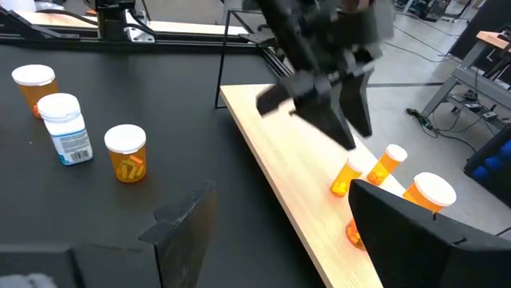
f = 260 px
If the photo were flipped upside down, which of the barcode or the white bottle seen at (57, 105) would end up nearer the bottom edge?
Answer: The white bottle
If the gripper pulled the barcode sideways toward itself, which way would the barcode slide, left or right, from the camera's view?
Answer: Right
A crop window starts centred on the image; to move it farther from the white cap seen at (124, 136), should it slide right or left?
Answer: Right
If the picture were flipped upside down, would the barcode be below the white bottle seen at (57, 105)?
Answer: No
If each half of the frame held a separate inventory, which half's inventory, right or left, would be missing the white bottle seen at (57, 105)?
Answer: Right
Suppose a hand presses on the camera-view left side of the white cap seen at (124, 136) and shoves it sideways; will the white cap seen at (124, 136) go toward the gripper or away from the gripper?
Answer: Toward the gripper
